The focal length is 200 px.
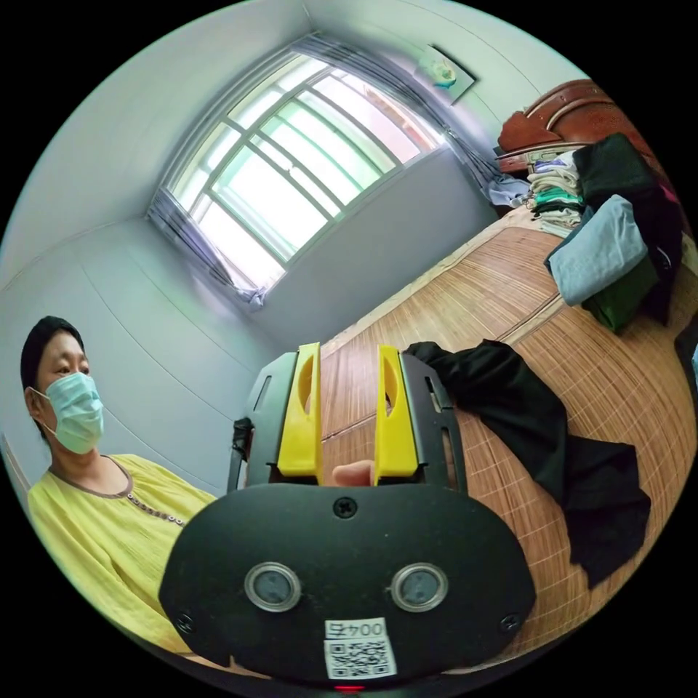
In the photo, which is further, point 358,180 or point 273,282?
point 273,282

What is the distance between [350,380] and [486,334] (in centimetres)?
71.0

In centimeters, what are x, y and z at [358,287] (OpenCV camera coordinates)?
(8.5, -74.3, 216.1)

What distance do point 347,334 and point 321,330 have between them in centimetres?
98.6

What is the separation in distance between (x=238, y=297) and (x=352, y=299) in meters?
1.41

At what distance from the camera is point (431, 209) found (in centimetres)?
163.9

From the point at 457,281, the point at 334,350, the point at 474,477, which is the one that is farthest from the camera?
the point at 334,350

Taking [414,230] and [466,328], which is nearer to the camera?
[466,328]

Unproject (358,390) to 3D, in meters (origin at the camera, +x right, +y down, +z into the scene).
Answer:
(0.035, 0.171, 0.989)

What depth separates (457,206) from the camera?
1.57m

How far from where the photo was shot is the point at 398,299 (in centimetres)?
135.1

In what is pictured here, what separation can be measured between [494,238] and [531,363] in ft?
3.27

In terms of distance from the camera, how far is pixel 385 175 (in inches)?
60.65

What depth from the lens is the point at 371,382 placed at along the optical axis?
3.136ft

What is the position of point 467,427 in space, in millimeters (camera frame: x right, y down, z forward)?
(318, 196, 482)

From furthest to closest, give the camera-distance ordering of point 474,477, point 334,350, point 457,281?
point 334,350 → point 457,281 → point 474,477

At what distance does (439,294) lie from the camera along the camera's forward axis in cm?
104.0

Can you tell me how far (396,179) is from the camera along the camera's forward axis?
1.52 m

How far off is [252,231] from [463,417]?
2.59 meters

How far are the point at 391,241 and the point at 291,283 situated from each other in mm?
1190

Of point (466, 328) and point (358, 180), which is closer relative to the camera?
point (466, 328)

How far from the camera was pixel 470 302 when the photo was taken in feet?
2.68

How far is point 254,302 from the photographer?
233.1 centimetres
